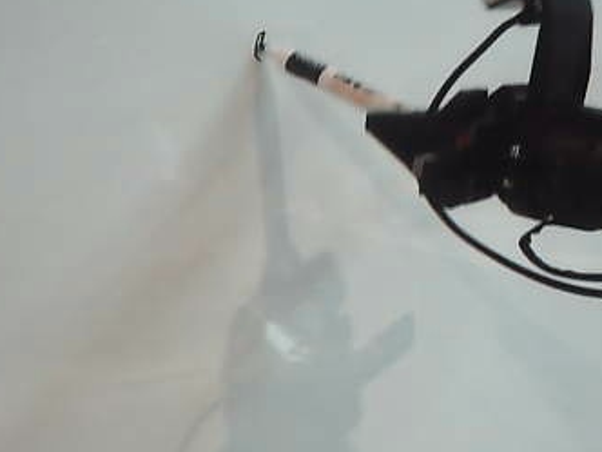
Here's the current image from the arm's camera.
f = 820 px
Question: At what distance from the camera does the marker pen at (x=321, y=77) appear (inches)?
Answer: About 20.4 inches

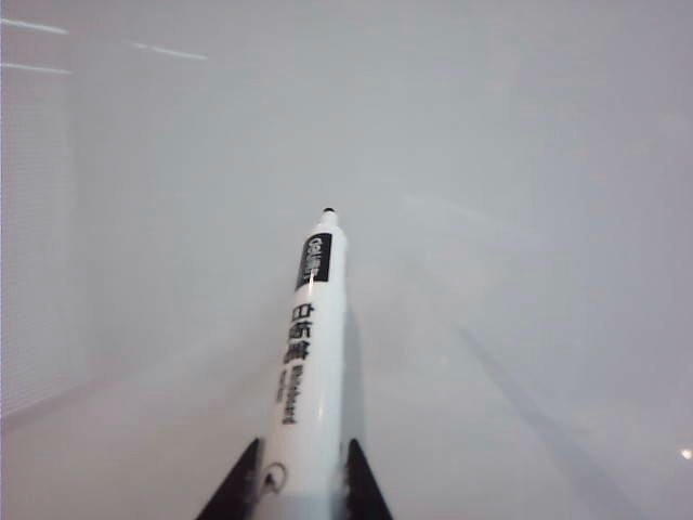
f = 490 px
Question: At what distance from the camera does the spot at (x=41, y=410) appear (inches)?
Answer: About 13.9 inches

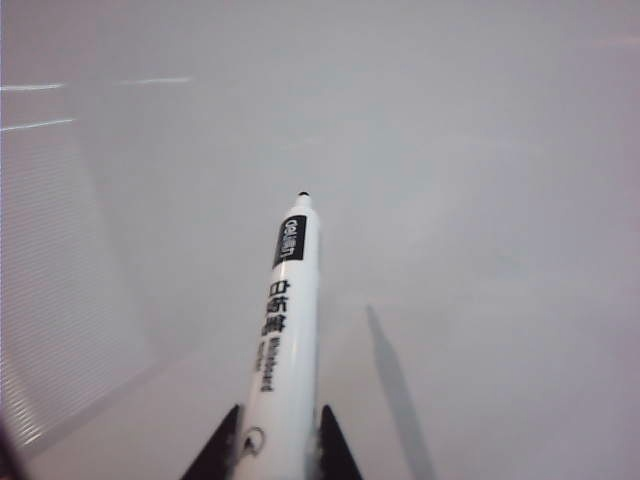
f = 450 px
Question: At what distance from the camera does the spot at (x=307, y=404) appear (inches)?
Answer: About 3.8 inches

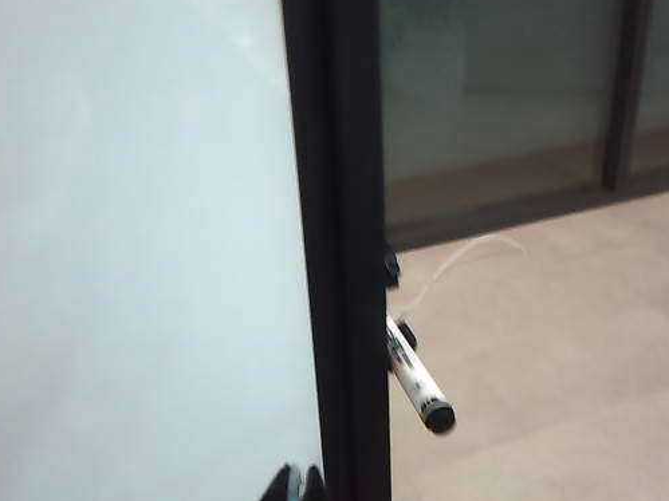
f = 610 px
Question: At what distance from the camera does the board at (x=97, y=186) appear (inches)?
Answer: About 9.8 inches

